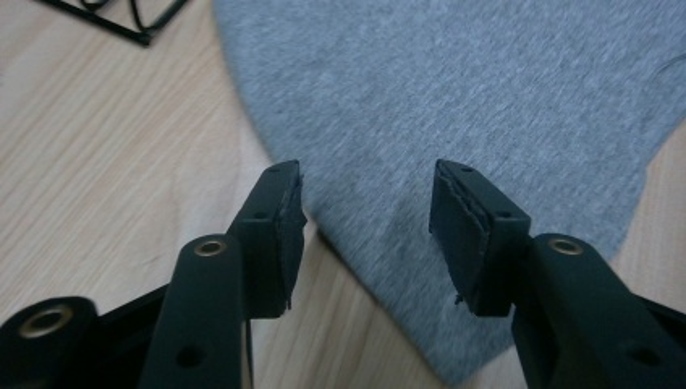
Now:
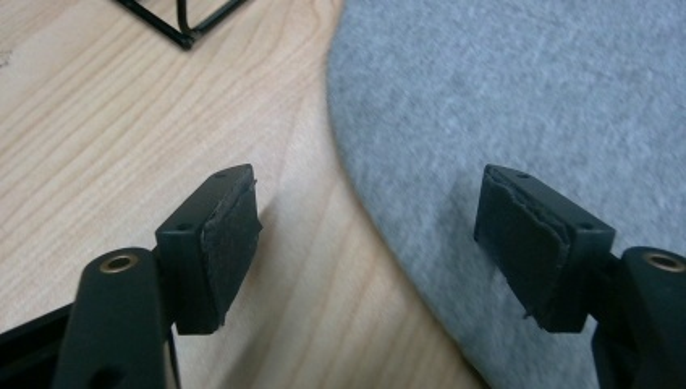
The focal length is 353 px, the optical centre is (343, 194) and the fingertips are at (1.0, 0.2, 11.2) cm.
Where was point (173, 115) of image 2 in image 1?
[144, 99]
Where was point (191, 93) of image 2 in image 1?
[156, 79]
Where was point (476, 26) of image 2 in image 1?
out of view
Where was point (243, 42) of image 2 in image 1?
[193, 32]
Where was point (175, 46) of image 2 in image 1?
[136, 45]
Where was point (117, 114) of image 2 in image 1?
[97, 107]
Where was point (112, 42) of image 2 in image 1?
[83, 52]
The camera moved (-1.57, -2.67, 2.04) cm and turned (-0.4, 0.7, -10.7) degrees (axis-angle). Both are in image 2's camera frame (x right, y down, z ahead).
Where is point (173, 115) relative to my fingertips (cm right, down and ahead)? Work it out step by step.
In image 1: (144, 99)
Lens distortion: small
Corrected for the turn = (144, 99) rotated by (0.4, -0.7, 10.7) degrees = (159, 60)
Disparity in y = 60 − 115 = -55 px
Pixels from centre = 60 − 194 = -134 px
Depth = (focal length × move down − pixels from centre × move ahead) ÷ disparity = (353 × (-2.67) − (-134) × 2.04) ÷ (-55) = (-942.51 − (-273.36)) ÷ (-55) = -669.15 ÷ (-55) = 12.2 cm
Right of the camera = (x − centre x) × depth ÷ focal length = (173 − 343) × 12.2 ÷ 353 = -5.9 cm
Down from the camera = (y − centre y) × depth ÷ focal length = (115 − 194) × 12.2 ÷ 353 = -2.7 cm
From the fingertips = (right, down, depth) − fingertips = (-5.9, -2.7, 12.2) − (1.0, 0.2, 11.2) = (-6.9, -2.9, 1.0) cm
Would closing now pinch that exact spot? no
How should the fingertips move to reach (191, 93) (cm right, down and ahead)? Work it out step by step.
In image 1: (156, 79)
Lens distortion: small
Corrected for the turn = (156, 79) rotated by (0.4, -0.7, 10.7) degrees = (175, 42)
Disparity in y = 42 − 93 = -51 px
Pixels from centre = 42 − 194 = -152 px
Depth = (focal length × move down − pixels from centre × move ahead) ÷ disparity = (353 × (-2.67) − (-152) × 2.04) ÷ (-51) = (-942.51 − (-310.08)) ÷ (-51) = -632.43 ÷ (-51) = 12.4 cm
Right of the camera = (x − centre x) × depth ÷ focal length = (191 − 343) × 12.4 ÷ 353 = -5.3 cm
Down from the camera = (y − centre y) × depth ÷ focal length = (93 − 194) × 12.4 ÷ 353 = -3.5 cm
From the fingertips = (right, down, depth) − fingertips = (-5.3, -3.5, 12.4) − (1.0, 0.2, 11.2) = (-6.3, -3.7, 1.2) cm
Would closing now pinch that exact spot? no
